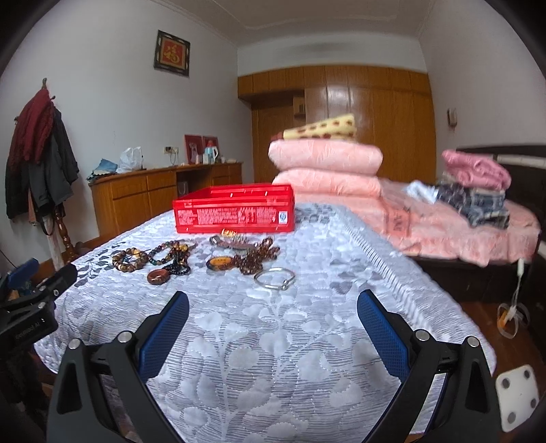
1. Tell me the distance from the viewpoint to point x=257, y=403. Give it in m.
About 0.10 m from the camera.
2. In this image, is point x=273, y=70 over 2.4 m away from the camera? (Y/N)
Y
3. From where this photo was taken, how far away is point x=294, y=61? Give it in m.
2.92 m, roughly.
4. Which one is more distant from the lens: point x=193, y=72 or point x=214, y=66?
Point x=214, y=66, I'd say.
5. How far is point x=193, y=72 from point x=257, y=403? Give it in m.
roughly 3.52 m
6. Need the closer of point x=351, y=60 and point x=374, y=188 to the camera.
That's point x=374, y=188.
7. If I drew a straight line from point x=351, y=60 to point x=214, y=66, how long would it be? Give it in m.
I get 2.39 m.
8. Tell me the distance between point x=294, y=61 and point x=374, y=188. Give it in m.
About 3.50 m.
